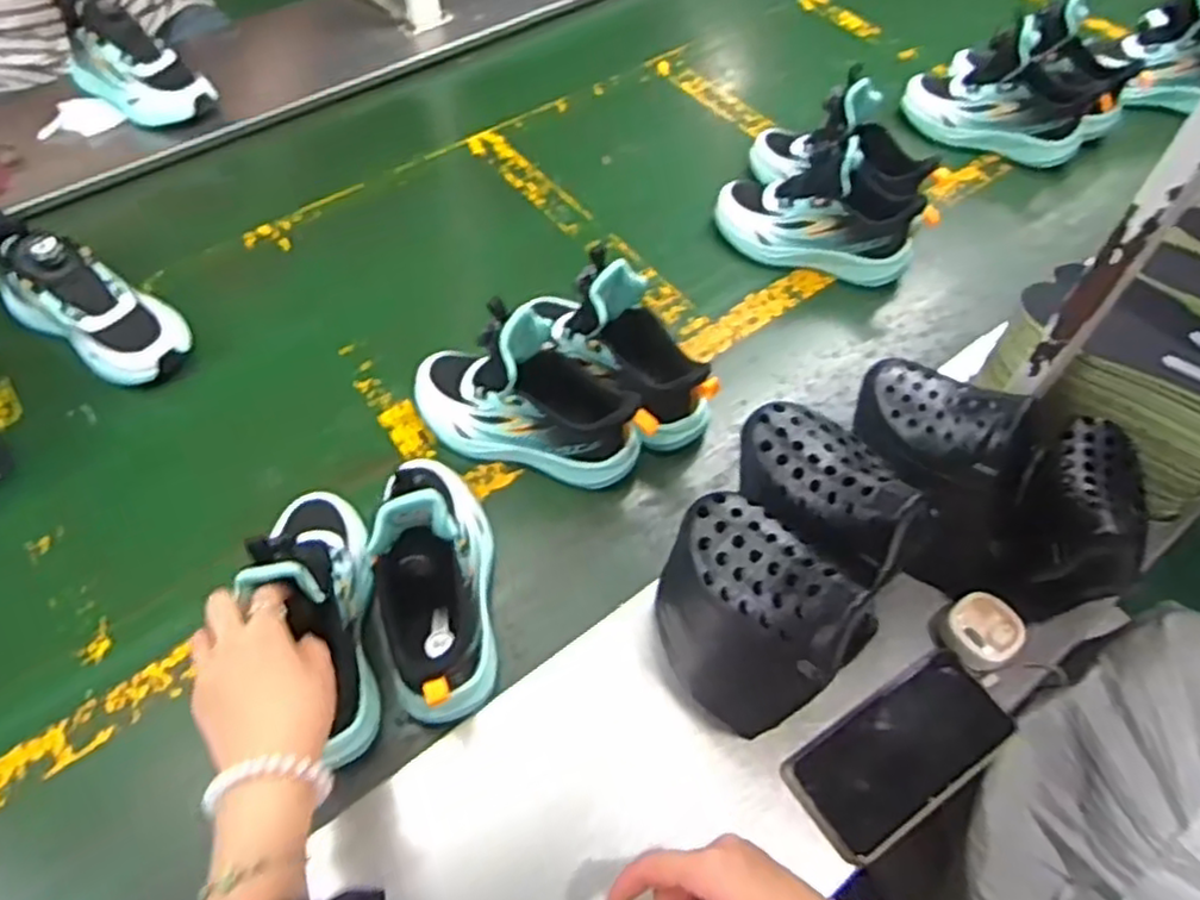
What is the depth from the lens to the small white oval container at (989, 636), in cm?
59.3
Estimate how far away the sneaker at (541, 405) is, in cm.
66.4
